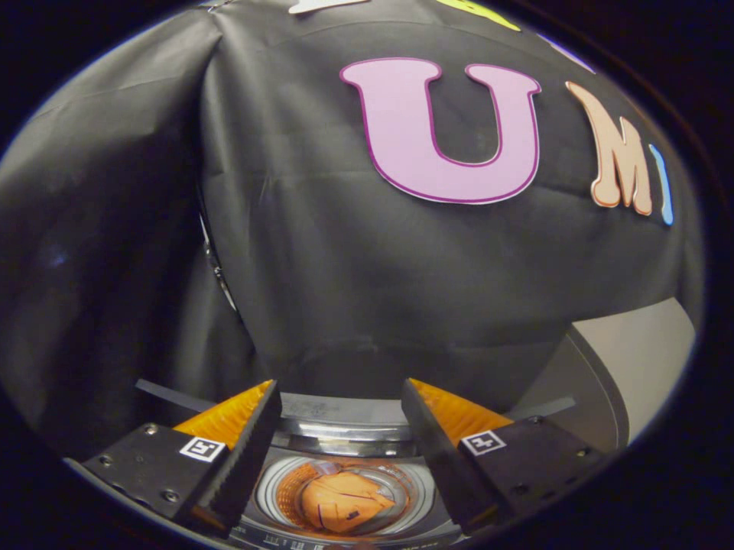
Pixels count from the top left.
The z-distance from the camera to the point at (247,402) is 106 mm.
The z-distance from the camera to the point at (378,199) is 303 mm.
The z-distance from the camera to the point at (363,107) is 233 mm.
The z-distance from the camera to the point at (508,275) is 326 mm.
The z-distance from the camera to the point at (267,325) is 367 mm.
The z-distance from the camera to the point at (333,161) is 281 mm.
